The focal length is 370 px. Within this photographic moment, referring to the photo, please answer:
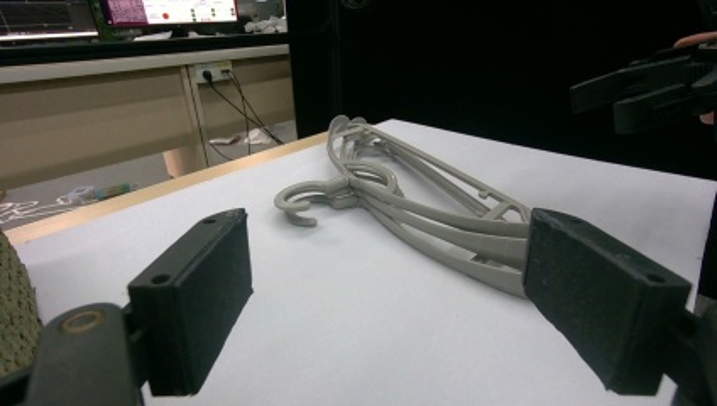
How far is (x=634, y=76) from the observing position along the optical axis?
0.307 metres

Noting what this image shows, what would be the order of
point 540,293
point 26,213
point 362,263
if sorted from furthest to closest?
point 26,213
point 362,263
point 540,293

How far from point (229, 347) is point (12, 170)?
155.6 cm

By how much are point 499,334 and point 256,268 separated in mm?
206

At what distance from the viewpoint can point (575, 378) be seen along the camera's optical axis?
225 mm

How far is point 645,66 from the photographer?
30.2 centimetres

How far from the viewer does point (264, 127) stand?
1843 millimetres

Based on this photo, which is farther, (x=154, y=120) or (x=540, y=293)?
(x=154, y=120)

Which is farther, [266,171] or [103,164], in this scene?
[103,164]

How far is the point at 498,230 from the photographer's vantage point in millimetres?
301

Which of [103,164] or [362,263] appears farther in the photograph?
[103,164]

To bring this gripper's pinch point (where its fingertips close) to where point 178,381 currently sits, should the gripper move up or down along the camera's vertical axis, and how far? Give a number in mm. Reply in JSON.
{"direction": "down", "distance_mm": 27}

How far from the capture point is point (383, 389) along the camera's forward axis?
0.220m

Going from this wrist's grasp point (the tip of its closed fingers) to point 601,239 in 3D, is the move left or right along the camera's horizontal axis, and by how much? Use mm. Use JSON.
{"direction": "right", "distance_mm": 42}

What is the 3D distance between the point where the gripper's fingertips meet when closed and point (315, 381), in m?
0.156

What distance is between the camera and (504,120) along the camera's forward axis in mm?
1028

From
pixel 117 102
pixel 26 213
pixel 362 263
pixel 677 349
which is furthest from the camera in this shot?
pixel 26 213

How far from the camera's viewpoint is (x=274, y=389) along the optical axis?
0.723ft

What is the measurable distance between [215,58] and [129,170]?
1087mm

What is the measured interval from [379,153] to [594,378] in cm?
40.5

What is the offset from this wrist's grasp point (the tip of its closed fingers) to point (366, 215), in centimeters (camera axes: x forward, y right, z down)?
(29.3, -0.1, 0.7)

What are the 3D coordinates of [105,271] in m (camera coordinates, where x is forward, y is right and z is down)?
(0.326, -0.227, 0.062)

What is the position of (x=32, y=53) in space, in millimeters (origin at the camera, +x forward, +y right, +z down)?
(1181, -1055, -485)

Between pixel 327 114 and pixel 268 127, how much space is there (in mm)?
418

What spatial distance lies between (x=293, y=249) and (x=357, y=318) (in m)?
0.109

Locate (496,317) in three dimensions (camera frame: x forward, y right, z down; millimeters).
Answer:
(270, 102, 84)

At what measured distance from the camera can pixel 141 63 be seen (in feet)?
4.471
